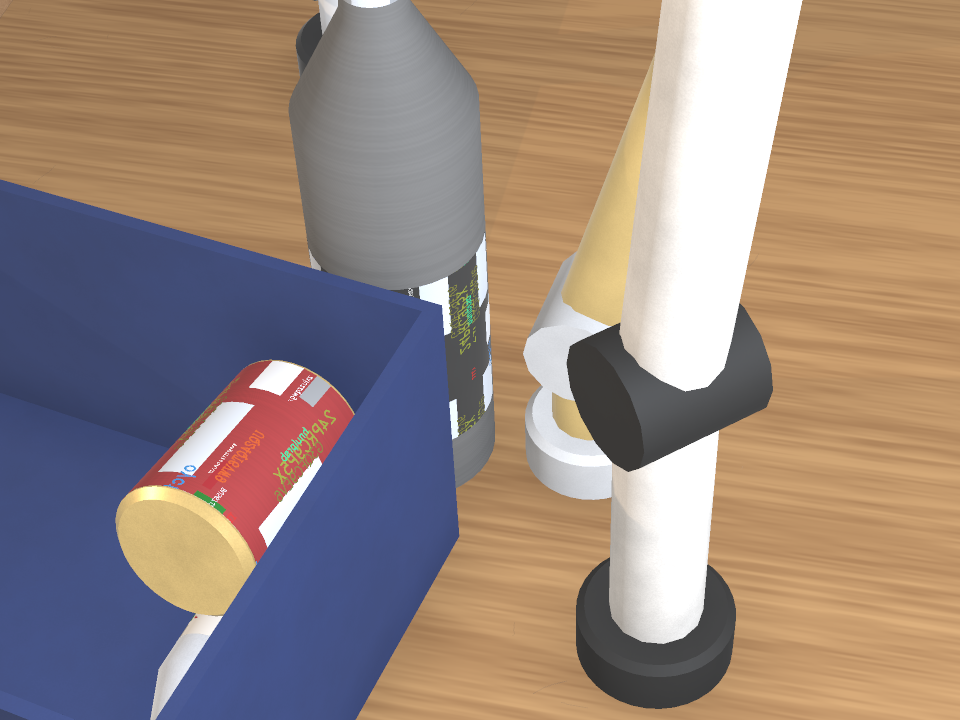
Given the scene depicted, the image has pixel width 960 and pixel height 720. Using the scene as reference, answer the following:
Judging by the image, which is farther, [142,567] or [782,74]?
[142,567]

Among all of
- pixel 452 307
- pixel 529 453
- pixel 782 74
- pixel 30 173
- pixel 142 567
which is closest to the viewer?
pixel 782 74

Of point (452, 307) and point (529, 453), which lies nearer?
point (452, 307)

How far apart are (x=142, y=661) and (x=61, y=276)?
20.0 centimetres

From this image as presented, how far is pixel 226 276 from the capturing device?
855mm

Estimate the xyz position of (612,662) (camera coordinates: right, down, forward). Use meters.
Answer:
(0.063, 0.143, 0.840)

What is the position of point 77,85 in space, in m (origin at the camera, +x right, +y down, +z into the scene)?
(-0.277, -0.189, 1.222)

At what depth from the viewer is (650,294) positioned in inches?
26.60

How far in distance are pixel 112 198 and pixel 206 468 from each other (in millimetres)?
397

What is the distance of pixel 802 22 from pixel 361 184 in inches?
21.46

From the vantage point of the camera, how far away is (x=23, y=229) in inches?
35.36

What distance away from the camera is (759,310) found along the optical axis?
41.13 inches

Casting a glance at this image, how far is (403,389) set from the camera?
797 mm

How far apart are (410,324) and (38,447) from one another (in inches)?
10.92

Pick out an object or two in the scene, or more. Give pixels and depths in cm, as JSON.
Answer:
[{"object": "can", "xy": [230, 484], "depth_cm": 78.5}]

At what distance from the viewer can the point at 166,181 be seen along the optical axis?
45.16 inches

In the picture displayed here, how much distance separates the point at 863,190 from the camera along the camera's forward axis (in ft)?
3.658

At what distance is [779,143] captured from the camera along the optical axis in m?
1.150
